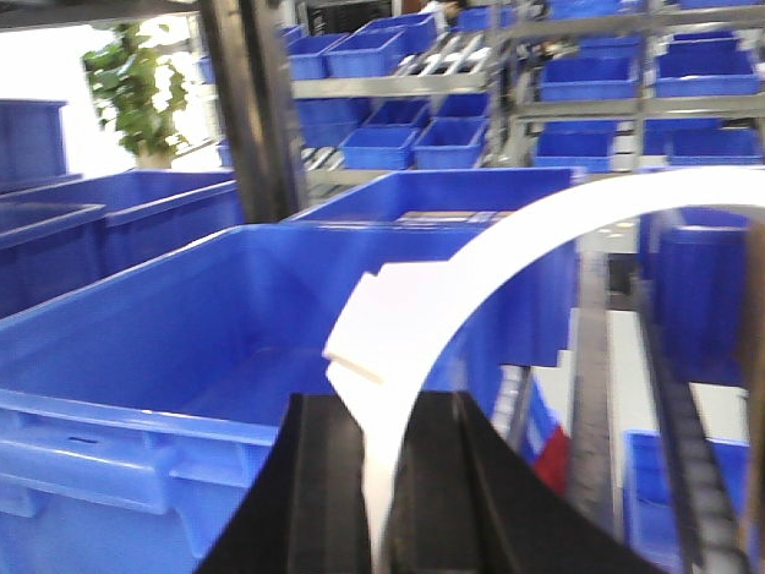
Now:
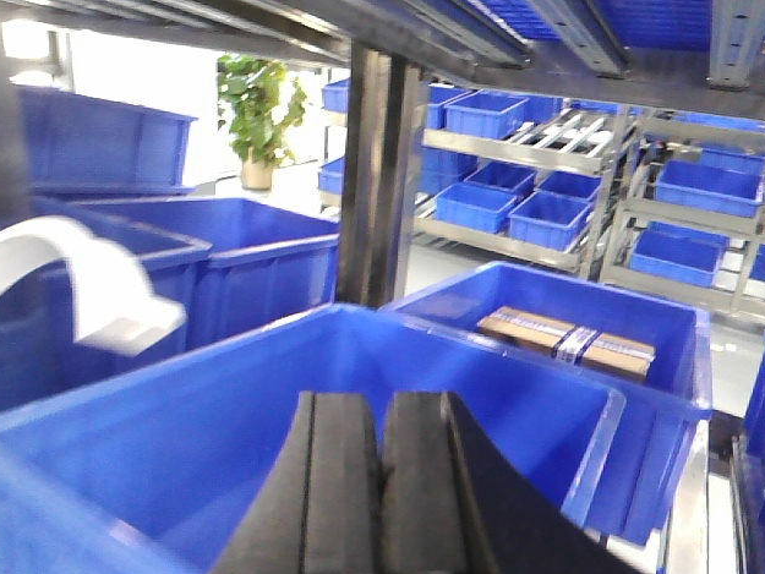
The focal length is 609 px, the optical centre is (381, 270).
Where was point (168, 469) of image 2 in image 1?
[105, 392]
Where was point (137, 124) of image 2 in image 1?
[1, 118]
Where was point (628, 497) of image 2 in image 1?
[534, 324]
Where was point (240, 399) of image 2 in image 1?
[162, 322]
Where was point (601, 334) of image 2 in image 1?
[499, 213]
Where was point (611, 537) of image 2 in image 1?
[530, 366]
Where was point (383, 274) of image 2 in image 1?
[288, 205]
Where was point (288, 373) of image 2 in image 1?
[205, 295]
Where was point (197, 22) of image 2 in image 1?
[37, 0]
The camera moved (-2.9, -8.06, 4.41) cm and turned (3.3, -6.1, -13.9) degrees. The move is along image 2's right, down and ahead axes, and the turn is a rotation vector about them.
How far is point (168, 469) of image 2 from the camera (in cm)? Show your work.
Same point in image 1: (105, 392)
Lens distortion: small
With the camera's turn undone = (105, 392) rotated by (-3.3, 6.1, 13.9) degrees = (153, 362)
Shift in y = 362 - 469 = -107 px
Pixels from centre = 362 - 270 = 92 px
Depth = (focal length · move down - pixels from centre · move ahead) / shift = (609 · (-8.06) - 92 · 4.41) / (-107) = (-4908.54 - 405.72) / (-107) = -5314.26 / (-107) = 49.7 cm
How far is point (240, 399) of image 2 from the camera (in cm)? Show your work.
Same point in image 1: (162, 322)
Lens distortion: small
With the camera's turn undone = (162, 322) rotated by (-3.3, 6.1, 13.9) degrees = (222, 310)
Shift in y = 310 - 399 = -89 px
Pixels from centre = 310 - 270 = 40 px
Depth = (focal length · move down - pixels from centre · move ahead) / shift = (609 · (-8.06) - 40 · 4.41) / (-89) = (-4908.54 - 176.4) / (-89) = -5084.94 / (-89) = 57.1 cm
